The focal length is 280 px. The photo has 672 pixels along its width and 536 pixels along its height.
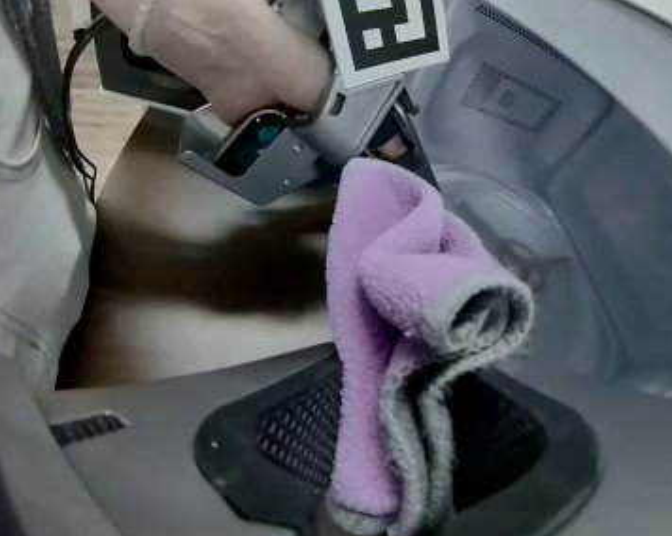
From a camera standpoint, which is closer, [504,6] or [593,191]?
[504,6]

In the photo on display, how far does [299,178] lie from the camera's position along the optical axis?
0.165 m

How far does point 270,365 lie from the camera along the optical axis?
0.307 ft

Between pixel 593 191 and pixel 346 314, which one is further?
pixel 593 191

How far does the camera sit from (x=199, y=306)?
0.219 m

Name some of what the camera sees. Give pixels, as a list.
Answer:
- folded purple cloth (397,276)

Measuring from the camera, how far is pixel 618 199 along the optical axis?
22.8cm

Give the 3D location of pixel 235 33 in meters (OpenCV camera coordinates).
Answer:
(-0.049, -0.094, 0.096)

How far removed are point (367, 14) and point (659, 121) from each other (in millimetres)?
120

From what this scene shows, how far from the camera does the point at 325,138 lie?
0.131 meters

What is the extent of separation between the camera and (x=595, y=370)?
0.201 m

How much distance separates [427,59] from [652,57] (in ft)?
0.328

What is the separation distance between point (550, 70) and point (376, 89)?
245mm

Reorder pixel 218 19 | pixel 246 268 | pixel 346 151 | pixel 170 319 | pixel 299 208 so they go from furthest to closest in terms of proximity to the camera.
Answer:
pixel 299 208, pixel 246 268, pixel 170 319, pixel 346 151, pixel 218 19

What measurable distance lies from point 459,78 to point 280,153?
0.218 meters

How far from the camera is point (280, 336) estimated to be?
8.54 inches

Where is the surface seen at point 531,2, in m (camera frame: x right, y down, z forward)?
(0.090, -0.129, 0.080)

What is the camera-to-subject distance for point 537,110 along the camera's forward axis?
252 mm
